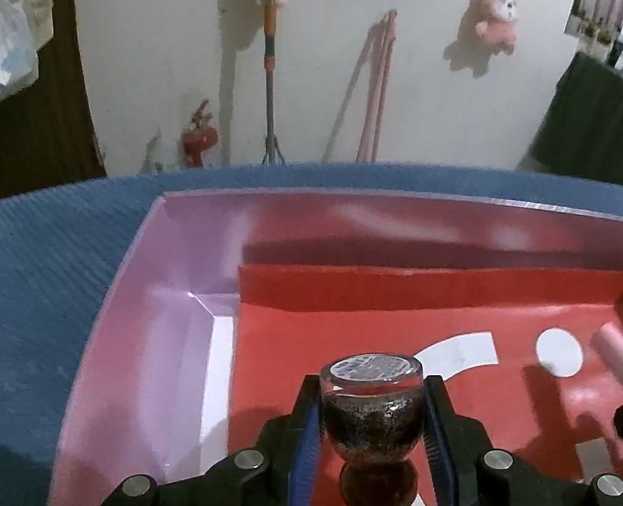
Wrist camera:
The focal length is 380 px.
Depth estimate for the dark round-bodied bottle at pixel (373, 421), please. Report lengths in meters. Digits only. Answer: 0.093
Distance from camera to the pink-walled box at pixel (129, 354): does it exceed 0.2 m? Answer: no
